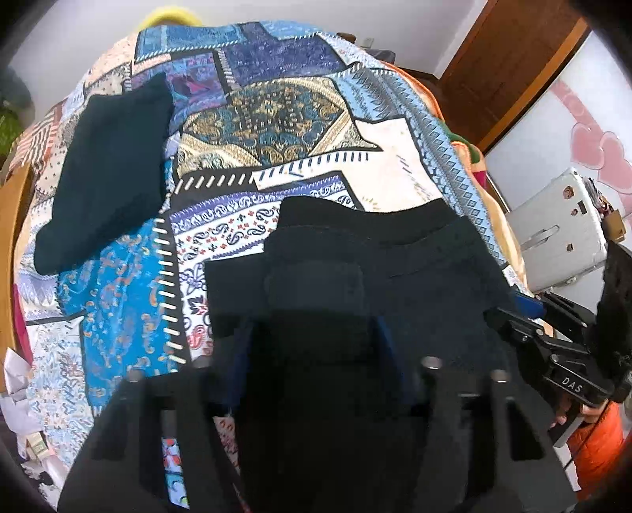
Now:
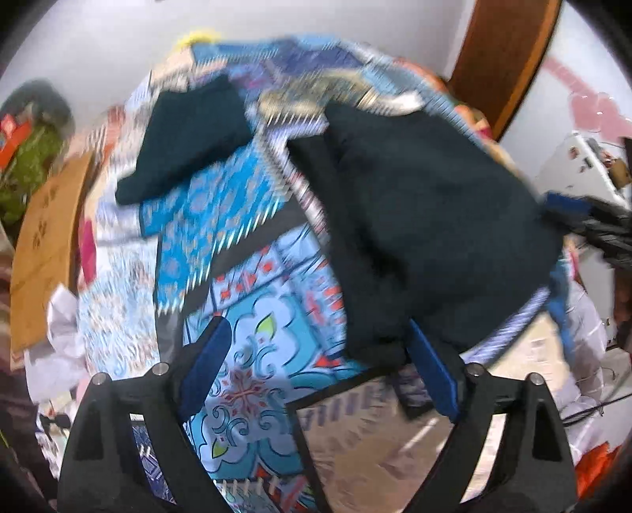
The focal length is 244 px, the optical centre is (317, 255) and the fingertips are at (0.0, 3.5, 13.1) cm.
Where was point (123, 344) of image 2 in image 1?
[74, 440]
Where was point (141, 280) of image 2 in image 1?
[71, 373]
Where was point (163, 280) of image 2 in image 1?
[91, 380]
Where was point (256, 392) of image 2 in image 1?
out of view
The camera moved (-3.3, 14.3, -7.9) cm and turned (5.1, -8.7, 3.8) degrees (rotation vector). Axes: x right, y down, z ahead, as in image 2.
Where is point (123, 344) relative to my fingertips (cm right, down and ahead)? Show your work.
In image 1: (74, 440)
Lens distortion: too large to triangulate
Depth by eye ≈ 19.7 cm
Right of the camera ≈ -22.0 cm
Down from the camera ≈ 10.1 cm
From the fingertips = (right, down, depth) - fingertips = (-22.0, 10.1, 19.7) - (0.0, 3.5, 13.1) = (-22.0, 6.6, 6.6) cm
Between the fingers? no
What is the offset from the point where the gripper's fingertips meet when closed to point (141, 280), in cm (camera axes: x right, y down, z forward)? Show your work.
In image 1: (71, 373)
Lens distortion: too large to triangulate
Depth by eye ≈ 25.1 cm
Right of the camera ≈ -22.5 cm
Down from the camera ≈ 3.2 cm
From the fingertips = (right, down, depth) - fingertips = (-22.5, 3.2, 25.1) - (0.0, 3.5, 13.1) = (-22.5, -0.3, 12.0) cm
Between the fingers? no
